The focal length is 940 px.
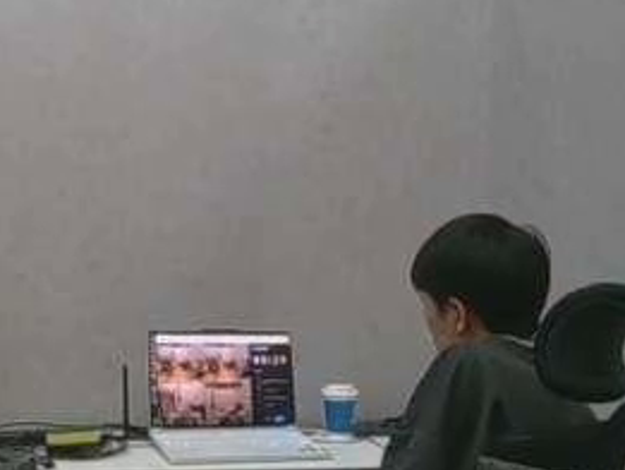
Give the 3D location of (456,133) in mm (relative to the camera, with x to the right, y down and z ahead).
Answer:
(375, -269, 2545)

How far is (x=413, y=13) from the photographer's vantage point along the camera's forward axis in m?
2.531

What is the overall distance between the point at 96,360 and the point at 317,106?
858 millimetres

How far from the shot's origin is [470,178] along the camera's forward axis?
2.549 meters

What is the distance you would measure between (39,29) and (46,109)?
0.198 metres

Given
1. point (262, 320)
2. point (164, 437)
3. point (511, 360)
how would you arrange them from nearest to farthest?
point (511, 360), point (164, 437), point (262, 320)

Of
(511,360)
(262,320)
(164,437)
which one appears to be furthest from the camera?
(262,320)

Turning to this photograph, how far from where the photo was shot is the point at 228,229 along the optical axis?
7.790 ft

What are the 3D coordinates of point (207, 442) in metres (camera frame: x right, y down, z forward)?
(-0.228, 0.448, 2.003)

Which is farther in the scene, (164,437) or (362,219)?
(362,219)

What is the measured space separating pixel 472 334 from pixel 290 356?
2.697 feet

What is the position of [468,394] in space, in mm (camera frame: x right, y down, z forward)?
(209, 217, 1297)

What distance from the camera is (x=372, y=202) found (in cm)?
247.6

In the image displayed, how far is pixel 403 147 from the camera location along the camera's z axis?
2.505m

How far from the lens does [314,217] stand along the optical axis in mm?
2435

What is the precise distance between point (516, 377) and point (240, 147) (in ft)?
4.110

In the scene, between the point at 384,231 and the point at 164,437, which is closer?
the point at 164,437

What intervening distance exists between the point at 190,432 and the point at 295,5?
112.2cm

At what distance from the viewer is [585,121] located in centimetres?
211.6

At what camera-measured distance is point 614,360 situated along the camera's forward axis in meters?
1.315

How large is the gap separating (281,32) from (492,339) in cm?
128.3

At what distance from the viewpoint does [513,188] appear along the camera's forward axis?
7.966ft

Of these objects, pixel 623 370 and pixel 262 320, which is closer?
pixel 623 370
